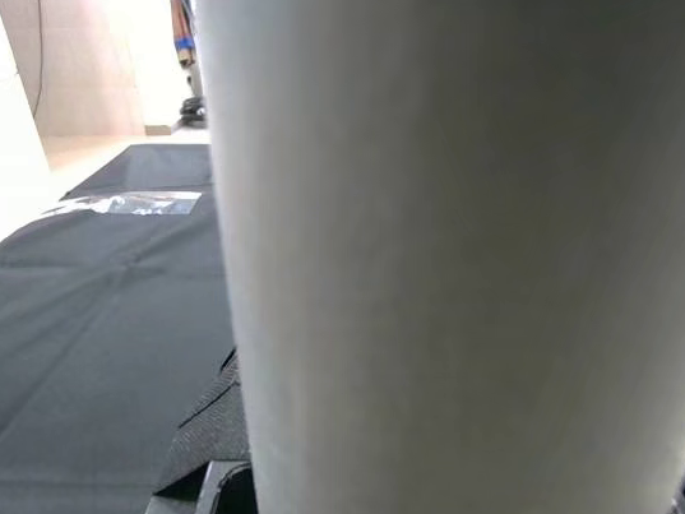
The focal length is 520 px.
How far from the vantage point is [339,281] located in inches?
1.93

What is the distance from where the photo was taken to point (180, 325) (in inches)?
13.63

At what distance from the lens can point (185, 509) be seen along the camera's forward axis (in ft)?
0.211

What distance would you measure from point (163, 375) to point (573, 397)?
0.955ft

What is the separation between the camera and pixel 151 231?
469mm

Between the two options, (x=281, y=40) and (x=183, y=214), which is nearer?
(x=281, y=40)

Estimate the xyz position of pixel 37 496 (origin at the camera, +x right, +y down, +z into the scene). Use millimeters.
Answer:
(-138, 109, 237)

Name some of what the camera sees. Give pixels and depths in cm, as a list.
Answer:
- leg (484, 246): 4.4 cm

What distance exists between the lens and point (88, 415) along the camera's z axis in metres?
0.279

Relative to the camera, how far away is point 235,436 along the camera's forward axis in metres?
0.070

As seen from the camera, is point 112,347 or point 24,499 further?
point 112,347

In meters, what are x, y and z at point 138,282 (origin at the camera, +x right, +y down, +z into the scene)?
(-0.154, 0.019, 0.393)

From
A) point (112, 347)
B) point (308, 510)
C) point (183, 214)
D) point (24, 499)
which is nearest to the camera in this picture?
point (308, 510)

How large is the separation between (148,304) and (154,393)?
92 mm

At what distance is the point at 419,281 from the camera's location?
0.047 meters

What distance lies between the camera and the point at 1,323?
0.350m

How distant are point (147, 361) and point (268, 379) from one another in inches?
11.22

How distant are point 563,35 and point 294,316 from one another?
3.5cm
